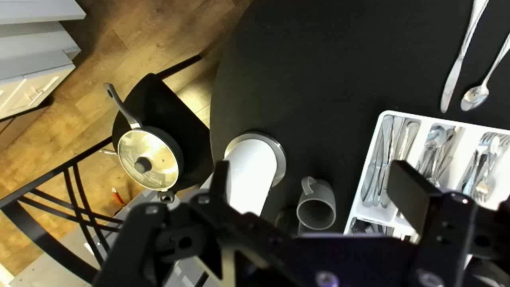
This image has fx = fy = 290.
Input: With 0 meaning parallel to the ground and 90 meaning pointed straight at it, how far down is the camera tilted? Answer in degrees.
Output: 60°.
